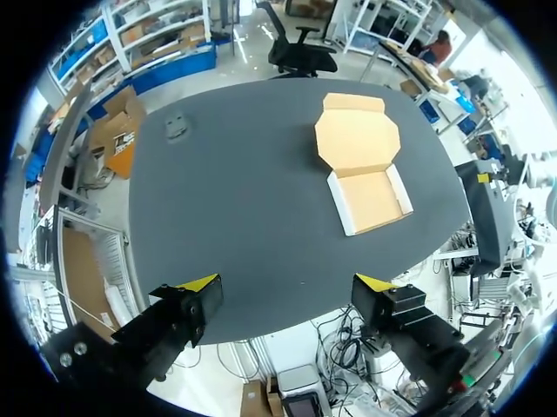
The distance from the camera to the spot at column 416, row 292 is 2.6 inches.
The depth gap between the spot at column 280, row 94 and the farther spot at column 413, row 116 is 3.6 inches.
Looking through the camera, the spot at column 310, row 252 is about 14.9 inches away.
